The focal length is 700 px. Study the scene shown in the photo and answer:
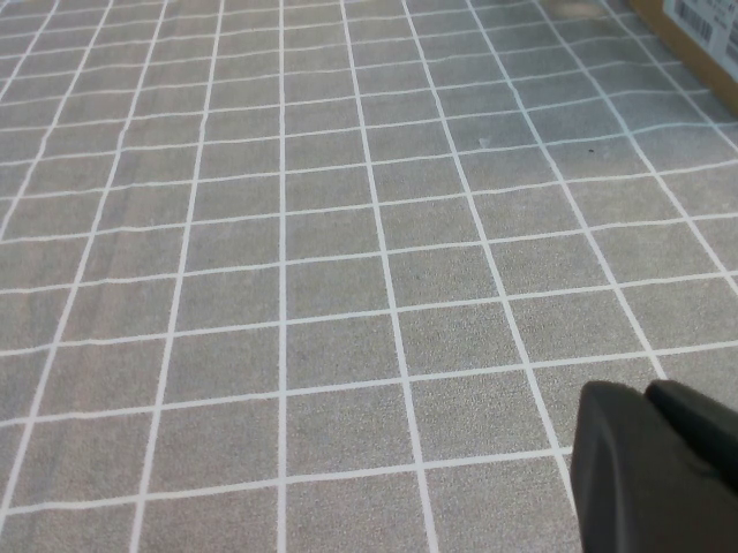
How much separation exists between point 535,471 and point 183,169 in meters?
0.276

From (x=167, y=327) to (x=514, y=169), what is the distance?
209mm

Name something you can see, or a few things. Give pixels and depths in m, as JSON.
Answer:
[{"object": "box", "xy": [703, 35], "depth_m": 0.449}]

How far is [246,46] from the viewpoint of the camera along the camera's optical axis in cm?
54.3

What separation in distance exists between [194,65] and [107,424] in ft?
1.076

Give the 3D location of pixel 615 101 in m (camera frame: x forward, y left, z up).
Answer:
(0.442, -0.157, 0.120)

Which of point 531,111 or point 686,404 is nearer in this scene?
point 686,404

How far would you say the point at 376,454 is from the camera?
0.267 meters

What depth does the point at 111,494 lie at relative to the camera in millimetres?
264

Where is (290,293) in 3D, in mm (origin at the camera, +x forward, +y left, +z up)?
(337, 36, 0)

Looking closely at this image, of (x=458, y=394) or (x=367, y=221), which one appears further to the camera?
(x=367, y=221)

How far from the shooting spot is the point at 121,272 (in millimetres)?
358

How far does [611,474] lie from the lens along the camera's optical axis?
9.3 cm

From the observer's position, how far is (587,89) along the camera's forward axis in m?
0.457

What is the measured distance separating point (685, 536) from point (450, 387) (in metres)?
0.222

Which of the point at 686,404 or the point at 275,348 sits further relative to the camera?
the point at 275,348

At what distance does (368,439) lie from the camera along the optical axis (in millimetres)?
272

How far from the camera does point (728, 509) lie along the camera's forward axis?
7.2 cm
